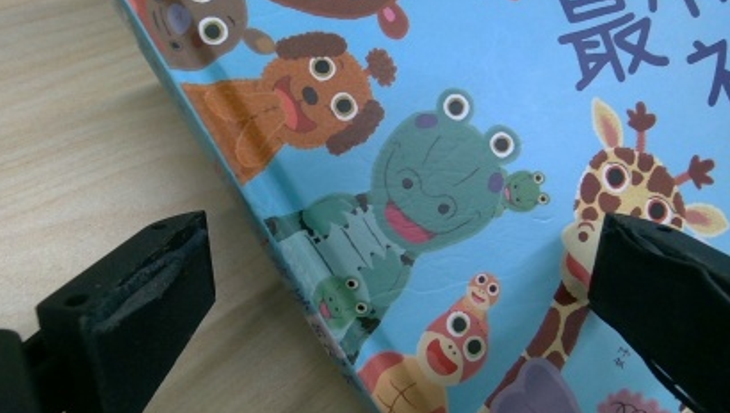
Looking through the camera, the spot at column 392, row 100 is about 8.7 cm away.
Looking through the camera, the spot at column 97, row 235 is about 11.5 cm away.
Looking through the camera, the spot at column 81, row 89 is about 13.4 cm away.
Looking through the camera, the spot at column 707, row 72 is about 10.2 cm away.
